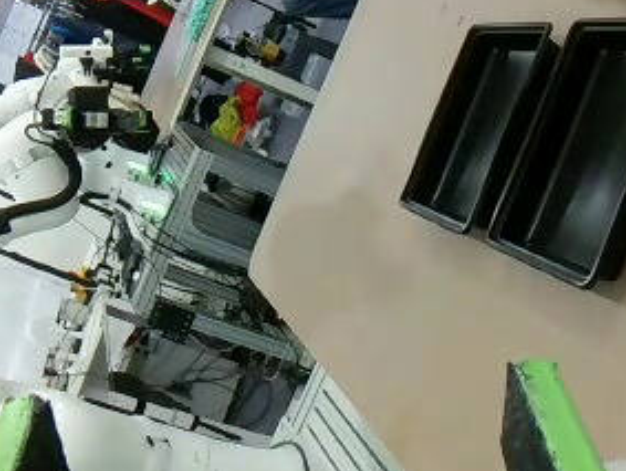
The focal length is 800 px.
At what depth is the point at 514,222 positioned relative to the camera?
1.964 ft

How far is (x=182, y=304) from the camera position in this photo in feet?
9.320

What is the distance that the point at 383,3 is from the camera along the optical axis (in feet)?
3.531

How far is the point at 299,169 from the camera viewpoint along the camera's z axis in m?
1.149

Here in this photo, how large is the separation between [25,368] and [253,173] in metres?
1.084

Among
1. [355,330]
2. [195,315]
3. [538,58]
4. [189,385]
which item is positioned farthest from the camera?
[189,385]

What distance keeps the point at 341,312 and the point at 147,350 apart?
2.578 meters

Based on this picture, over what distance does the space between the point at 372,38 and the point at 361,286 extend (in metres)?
0.391

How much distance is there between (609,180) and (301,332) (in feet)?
1.569

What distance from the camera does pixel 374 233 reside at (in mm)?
856

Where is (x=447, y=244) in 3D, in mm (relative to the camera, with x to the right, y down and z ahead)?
(121, 9, 712)

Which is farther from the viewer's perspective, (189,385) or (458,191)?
(189,385)

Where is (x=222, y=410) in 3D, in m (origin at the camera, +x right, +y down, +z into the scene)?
(-0.406, 0.787, 3.523)

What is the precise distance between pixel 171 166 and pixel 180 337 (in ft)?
2.033

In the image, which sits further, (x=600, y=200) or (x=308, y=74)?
(x=308, y=74)

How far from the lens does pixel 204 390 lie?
3.491 m

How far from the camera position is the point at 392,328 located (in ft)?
2.452

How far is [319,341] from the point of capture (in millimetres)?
886

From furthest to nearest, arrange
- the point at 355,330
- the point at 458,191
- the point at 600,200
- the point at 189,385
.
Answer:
the point at 189,385, the point at 355,330, the point at 458,191, the point at 600,200

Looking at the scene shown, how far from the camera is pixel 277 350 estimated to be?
2699 mm

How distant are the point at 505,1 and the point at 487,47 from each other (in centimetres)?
6.9

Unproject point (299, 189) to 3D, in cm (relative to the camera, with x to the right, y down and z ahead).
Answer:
(-1.9, -6.5, 111.8)

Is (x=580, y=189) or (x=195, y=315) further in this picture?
(x=195, y=315)
